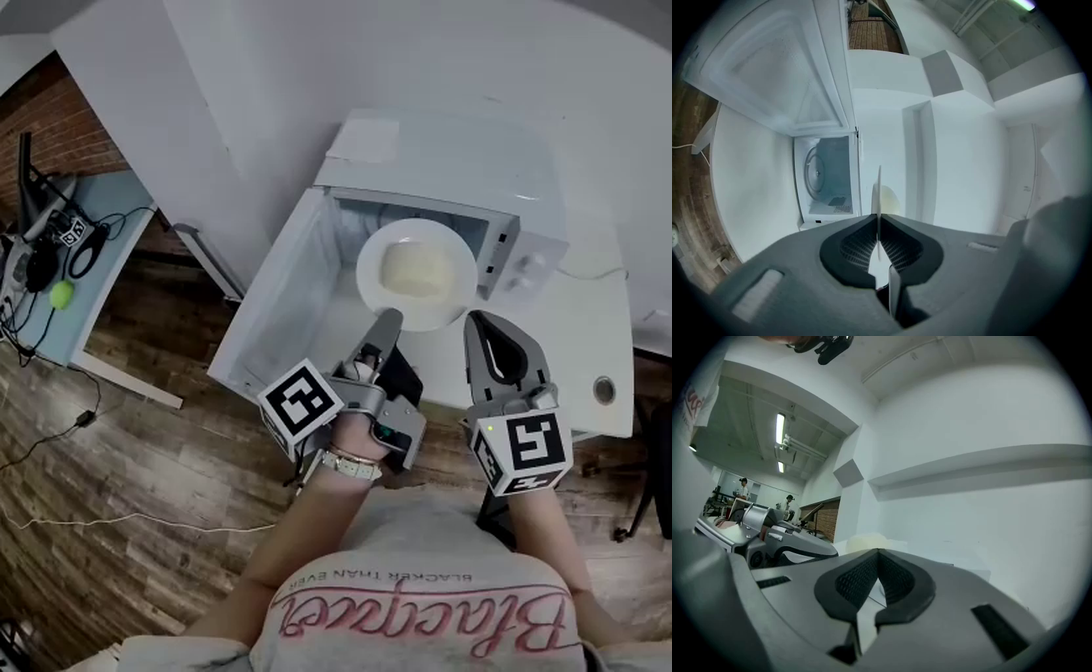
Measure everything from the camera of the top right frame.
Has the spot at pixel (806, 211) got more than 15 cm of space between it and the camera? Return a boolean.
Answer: true
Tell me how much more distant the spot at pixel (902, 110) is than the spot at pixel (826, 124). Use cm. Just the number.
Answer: 45.6
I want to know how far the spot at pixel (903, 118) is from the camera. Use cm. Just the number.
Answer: 71.2
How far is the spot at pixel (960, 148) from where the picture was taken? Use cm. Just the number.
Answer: 62.4
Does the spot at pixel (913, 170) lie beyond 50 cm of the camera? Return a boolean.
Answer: true
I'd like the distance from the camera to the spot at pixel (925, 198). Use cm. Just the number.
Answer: 72.3
